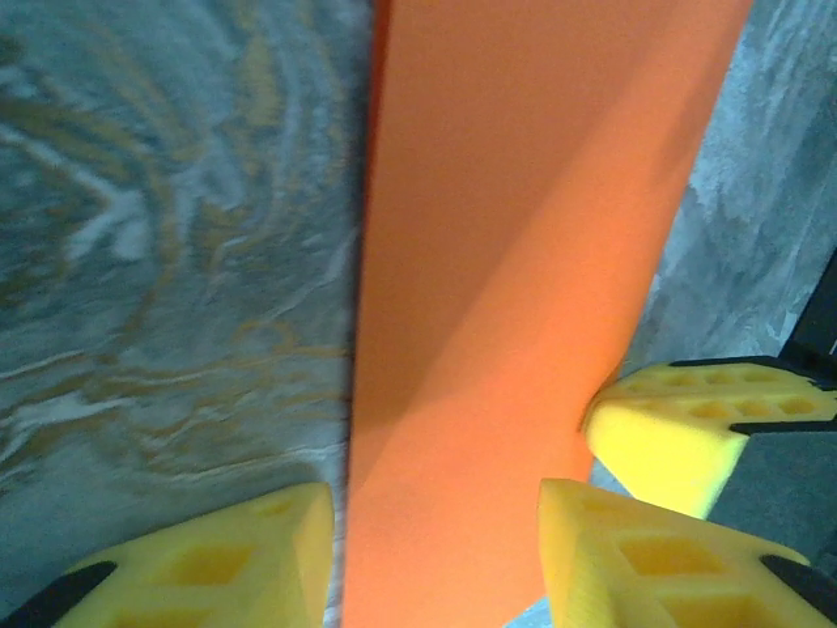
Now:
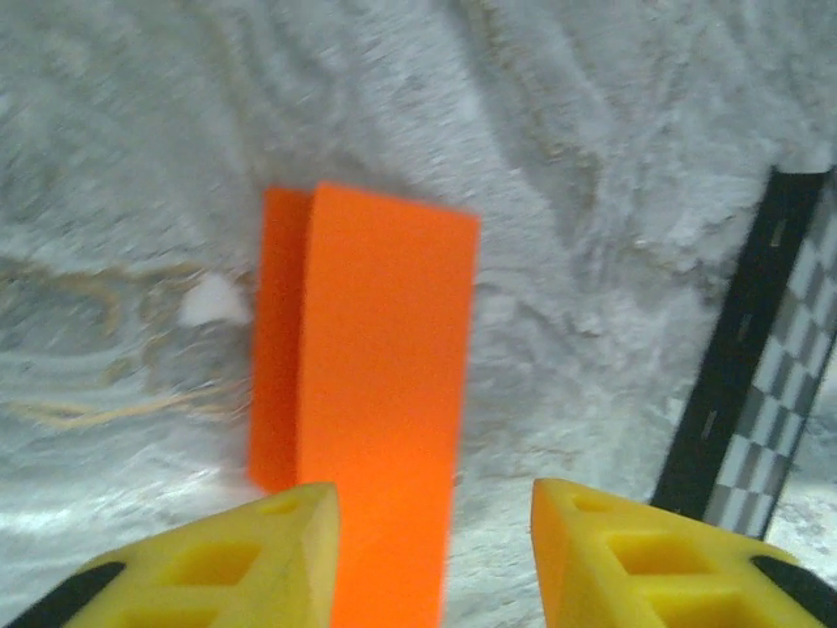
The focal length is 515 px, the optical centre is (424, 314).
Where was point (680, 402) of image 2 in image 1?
[795, 317]
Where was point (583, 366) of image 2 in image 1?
[718, 276]
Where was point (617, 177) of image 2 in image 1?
out of view
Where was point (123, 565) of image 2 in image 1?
on the gripper
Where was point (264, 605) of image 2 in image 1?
on the gripper
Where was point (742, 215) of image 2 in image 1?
out of view
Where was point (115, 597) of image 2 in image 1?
on the gripper
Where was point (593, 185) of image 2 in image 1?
out of view
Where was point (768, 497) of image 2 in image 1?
out of view
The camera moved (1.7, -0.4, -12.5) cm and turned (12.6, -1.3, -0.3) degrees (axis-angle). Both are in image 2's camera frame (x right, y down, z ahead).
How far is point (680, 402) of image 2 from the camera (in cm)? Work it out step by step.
In image 1: (795, 317)
Lens distortion: small
Corrected for the turn = (795, 317) rotated by (-12.6, 1.3, 0.3) degrees = (823, 435)
Shift in x = 823 − 680 = 143 px
Pixels from centre = 823 − 424 = 399 px
Depth = (focal length × move right − pixels from centre × move ahead) / shift = (515 × 1.7 − 399 × (-12.5)) / 143 = (875.5 − (-4987.5)) / 143 = 5863 / 143 = 41.0 cm
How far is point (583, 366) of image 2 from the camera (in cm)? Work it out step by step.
In image 1: (718, 276)
Lens distortion: small
Corrected for the turn = (718, 276) rotated by (-12.6, 1.3, 0.3) degrees = (736, 392)
Shift in x = 736 − 583 = 153 px
Pixels from centre = 736 − 424 = 312 px
Depth = (focal length × move right − pixels from centre × move ahead) / shift = (515 × 1.7 − 312 × (-12.5)) / 153 = (875.5 − (-3900)) / 153 = 4775.5 / 153 = 31.2 cm
